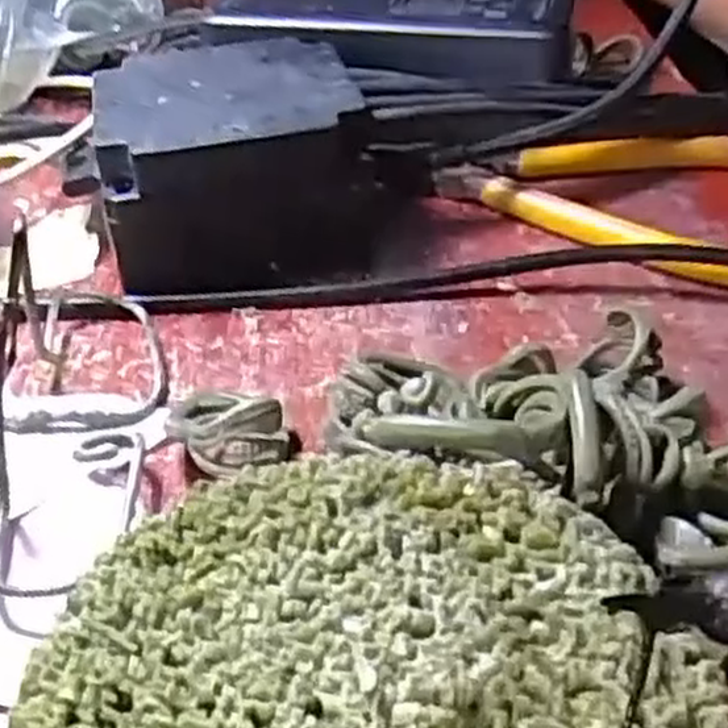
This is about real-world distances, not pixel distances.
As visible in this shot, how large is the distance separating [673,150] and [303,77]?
12.9 cm

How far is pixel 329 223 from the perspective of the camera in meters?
0.30

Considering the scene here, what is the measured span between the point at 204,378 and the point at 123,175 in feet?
0.20

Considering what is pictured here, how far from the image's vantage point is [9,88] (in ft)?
1.30

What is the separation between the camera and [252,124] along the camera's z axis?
28.5 centimetres

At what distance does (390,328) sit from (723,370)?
0.285 feet

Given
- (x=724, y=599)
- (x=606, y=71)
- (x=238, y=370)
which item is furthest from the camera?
(x=606, y=71)

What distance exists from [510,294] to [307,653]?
17.1 cm

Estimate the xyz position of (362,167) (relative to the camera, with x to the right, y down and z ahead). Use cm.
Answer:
(0.0, -5.6, 29.2)

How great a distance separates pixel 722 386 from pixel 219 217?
0.14 meters

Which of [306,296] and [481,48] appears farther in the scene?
[481,48]

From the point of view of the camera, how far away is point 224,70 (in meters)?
0.32

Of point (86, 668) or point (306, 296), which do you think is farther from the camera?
point (306, 296)

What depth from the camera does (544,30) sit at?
333mm

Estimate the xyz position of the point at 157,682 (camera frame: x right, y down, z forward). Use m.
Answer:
(-0.030, 0.045, 0.148)

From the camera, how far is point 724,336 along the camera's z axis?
283 millimetres

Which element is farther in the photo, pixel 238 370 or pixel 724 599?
pixel 238 370

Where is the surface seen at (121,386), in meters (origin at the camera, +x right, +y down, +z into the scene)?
(-0.065, 0.006, 0.272)

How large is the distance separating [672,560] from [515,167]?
18.4 cm

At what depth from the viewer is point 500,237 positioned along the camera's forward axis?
0.33m

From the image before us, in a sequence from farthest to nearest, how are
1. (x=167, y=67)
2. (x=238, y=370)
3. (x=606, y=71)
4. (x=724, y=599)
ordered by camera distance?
(x=606, y=71)
(x=167, y=67)
(x=238, y=370)
(x=724, y=599)

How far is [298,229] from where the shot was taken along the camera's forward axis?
0.30 metres

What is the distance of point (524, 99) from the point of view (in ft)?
1.08
